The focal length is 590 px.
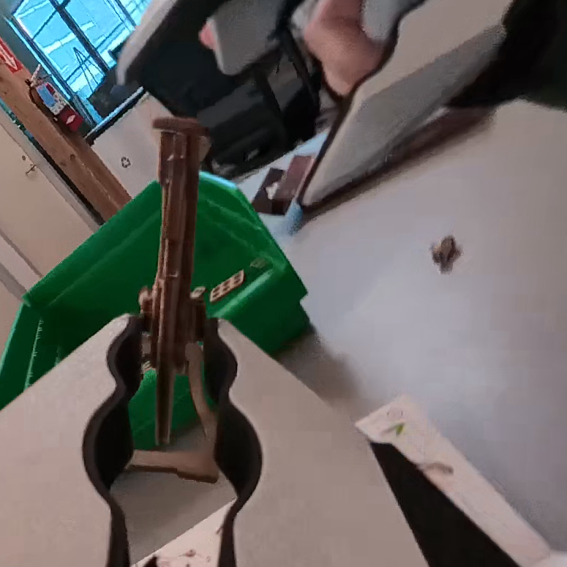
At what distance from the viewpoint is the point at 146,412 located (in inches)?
14.29

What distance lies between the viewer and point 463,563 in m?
0.08

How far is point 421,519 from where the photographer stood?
0.270 ft

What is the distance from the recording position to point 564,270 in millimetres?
310

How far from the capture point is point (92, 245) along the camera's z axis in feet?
1.98

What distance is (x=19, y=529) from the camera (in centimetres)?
6.9

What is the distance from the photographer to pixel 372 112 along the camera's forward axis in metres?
0.16

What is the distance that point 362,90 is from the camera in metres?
0.16

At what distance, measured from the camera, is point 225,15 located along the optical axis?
0.20 m
